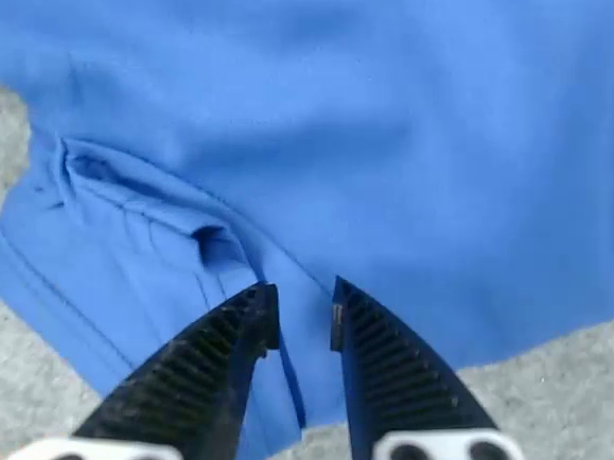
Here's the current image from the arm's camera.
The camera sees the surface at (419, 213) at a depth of 139 mm.
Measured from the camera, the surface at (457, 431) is 80 mm away.
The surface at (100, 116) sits 125 mm from the camera.
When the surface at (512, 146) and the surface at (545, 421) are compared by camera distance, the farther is the surface at (545, 421).
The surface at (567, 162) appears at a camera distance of 133 mm.
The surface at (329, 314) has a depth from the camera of 149 mm.
